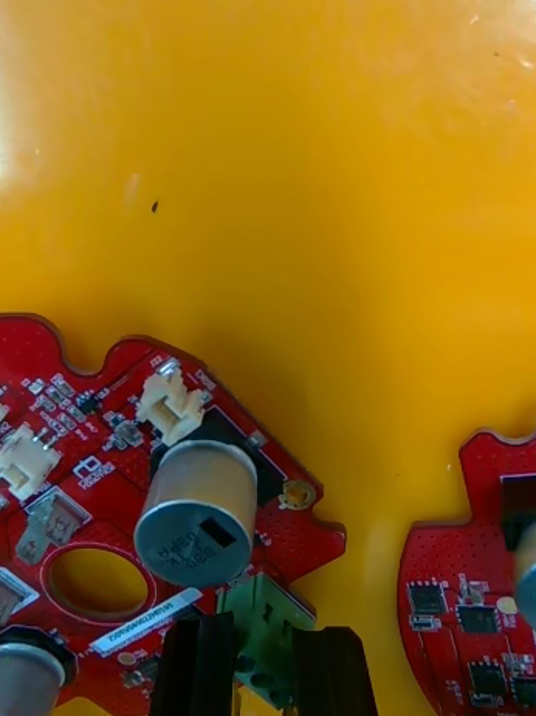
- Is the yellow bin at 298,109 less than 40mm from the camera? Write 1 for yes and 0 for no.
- 0
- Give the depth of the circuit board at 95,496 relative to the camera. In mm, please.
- 101mm from the camera.
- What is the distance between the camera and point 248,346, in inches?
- 3.7in, roughly.
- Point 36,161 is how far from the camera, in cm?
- Point 36,161 sits about 8.9cm away.
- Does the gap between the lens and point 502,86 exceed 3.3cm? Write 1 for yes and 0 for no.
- 1
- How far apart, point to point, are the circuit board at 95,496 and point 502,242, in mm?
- Around 74mm.
